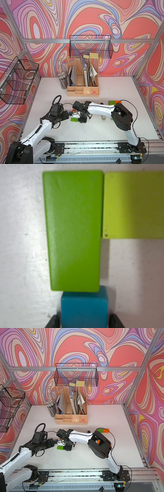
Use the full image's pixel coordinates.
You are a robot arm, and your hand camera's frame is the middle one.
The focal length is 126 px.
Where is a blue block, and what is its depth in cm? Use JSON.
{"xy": [84, 303], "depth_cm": 7.7}
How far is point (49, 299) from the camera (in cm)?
9.5
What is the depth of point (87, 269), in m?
0.073
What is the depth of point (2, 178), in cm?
7.3
